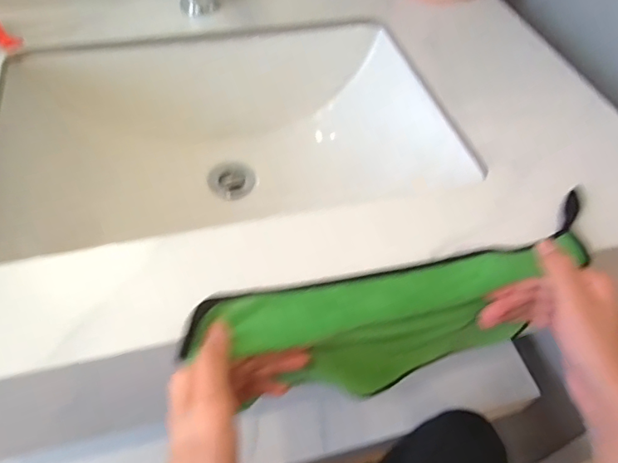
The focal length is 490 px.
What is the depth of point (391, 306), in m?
0.37
